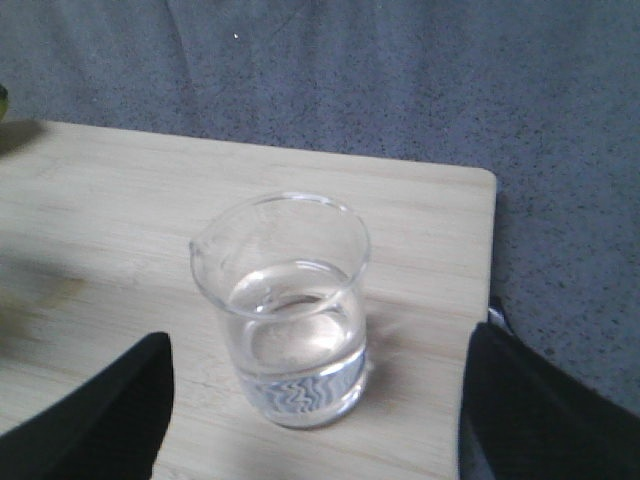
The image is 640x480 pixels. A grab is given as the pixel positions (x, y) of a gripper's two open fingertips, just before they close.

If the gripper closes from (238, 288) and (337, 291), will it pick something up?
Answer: No

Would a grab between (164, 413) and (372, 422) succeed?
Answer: No

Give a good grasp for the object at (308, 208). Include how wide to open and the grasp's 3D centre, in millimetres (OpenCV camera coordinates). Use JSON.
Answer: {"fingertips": [[192, 283], [387, 296]], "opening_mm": 71, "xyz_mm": [-13, 22, 175]}

